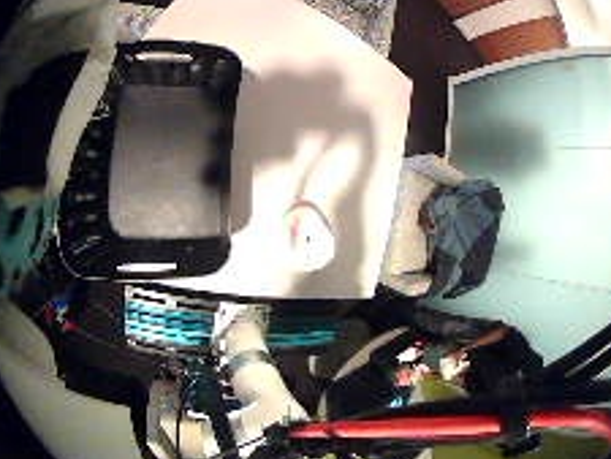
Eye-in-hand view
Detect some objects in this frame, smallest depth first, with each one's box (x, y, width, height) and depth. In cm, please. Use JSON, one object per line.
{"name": "white round object", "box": [285, 201, 49, 71], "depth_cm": 39.7}
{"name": "white chair", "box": [380, 155, 84, 141], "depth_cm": 118.2}
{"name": "dark blue cloth", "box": [421, 179, 84, 120], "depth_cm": 126.9}

